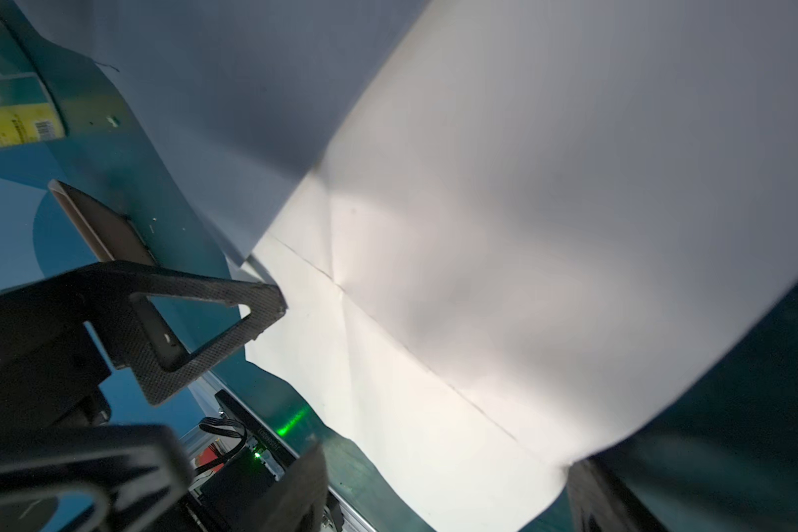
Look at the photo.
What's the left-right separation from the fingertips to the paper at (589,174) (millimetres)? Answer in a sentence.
Measured left/right from the fingertips, the paper at (589,174) sits 26 millimeters to the right.

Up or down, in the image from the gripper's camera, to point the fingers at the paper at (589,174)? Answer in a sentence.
To point right at the paper at (589,174), the image-frame shift for the gripper is up.

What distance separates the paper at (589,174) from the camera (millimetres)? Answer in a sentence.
The estimated depth of the paper at (589,174) from the camera is 60 millimeters.

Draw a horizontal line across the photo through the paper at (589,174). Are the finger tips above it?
No.

